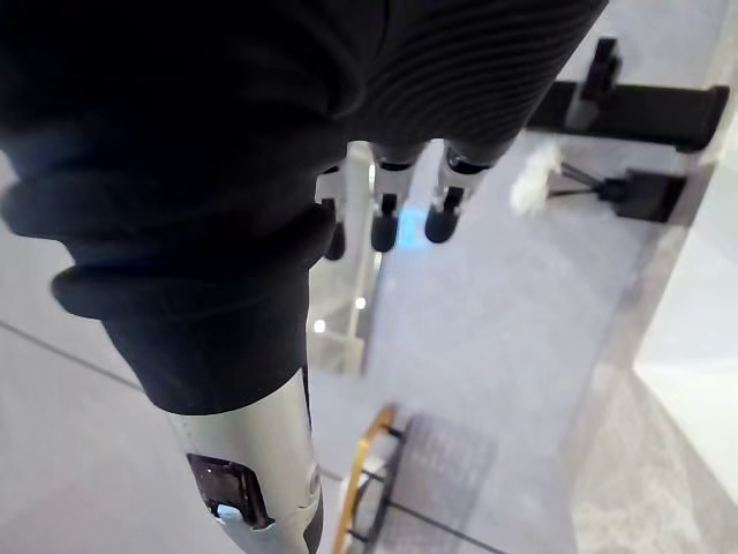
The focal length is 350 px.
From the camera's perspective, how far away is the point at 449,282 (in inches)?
20.01

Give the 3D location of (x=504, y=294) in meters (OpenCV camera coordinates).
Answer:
(0.199, 0.005, 0.480)

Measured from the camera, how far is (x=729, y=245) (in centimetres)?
27.7

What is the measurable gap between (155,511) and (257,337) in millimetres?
970

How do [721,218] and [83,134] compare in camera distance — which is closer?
[83,134]

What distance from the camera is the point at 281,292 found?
66 millimetres

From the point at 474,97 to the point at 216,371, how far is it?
0.264ft

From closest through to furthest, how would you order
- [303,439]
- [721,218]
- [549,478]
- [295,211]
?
1. [295,211]
2. [303,439]
3. [721,218]
4. [549,478]

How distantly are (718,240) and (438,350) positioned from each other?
33.6cm

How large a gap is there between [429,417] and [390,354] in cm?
11.9

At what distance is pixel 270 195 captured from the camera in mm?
59

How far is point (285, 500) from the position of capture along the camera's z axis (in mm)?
90

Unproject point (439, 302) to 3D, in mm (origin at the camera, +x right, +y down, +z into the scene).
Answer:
(119, 18, 521)

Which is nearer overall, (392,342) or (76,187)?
(76,187)

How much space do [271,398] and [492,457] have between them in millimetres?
565

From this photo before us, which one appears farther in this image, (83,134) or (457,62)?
(457,62)

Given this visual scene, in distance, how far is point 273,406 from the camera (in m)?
0.075

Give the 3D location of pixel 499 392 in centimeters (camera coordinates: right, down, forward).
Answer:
(20.5, 15.0, 51.1)

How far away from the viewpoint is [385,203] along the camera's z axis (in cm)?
17.6

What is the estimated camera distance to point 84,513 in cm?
85.5

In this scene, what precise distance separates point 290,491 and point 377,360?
505 millimetres

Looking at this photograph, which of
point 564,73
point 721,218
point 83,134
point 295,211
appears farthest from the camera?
point 564,73

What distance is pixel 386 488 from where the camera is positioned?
1.973ft
